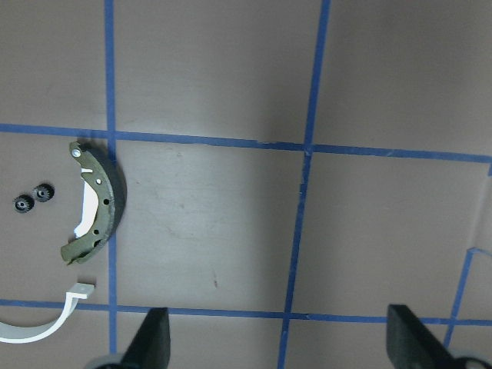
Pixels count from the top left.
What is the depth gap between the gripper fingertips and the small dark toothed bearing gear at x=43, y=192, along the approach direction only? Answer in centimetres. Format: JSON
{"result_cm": 27.3}

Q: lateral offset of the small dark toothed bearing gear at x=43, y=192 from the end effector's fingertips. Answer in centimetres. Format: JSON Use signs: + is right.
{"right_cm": -26.0}

